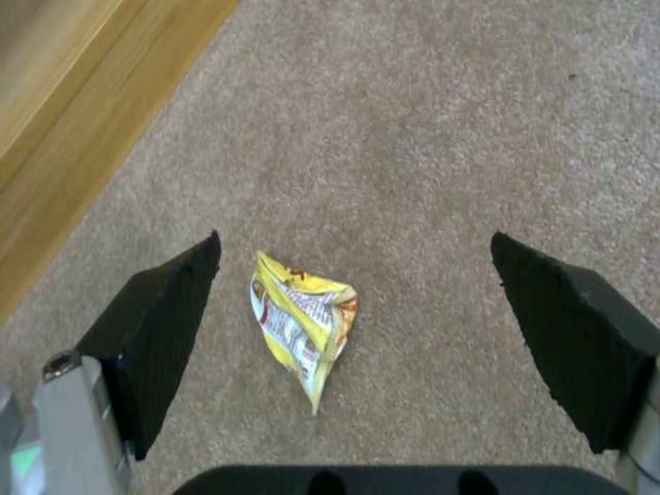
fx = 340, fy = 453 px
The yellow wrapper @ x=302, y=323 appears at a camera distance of 25.8 cm.
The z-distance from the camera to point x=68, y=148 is 38.5 cm.
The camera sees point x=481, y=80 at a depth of 28.8 cm.
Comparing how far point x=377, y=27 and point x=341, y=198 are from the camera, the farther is point x=377, y=27.
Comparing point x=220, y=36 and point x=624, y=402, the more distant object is point x=220, y=36.
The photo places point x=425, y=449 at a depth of 21.9 cm.
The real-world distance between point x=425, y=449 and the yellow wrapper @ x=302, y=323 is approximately 10.9 cm.
